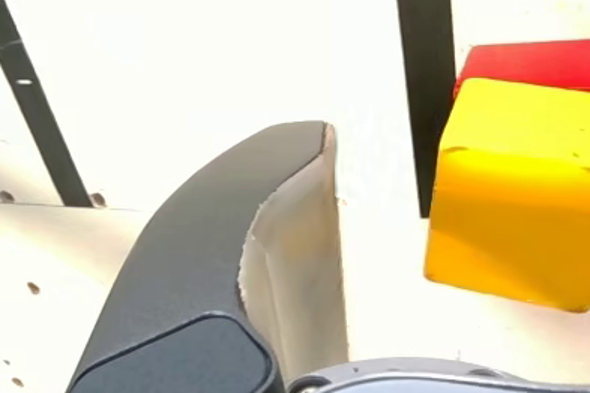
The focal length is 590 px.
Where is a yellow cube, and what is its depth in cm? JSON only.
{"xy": [530, 192], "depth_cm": 12.4}
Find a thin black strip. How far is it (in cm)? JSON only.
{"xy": [6, 32], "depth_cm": 25.9}
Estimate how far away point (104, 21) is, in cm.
23.9
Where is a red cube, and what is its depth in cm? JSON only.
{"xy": [533, 63], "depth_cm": 17.3}
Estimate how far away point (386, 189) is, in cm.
23.5
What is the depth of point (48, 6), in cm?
24.4
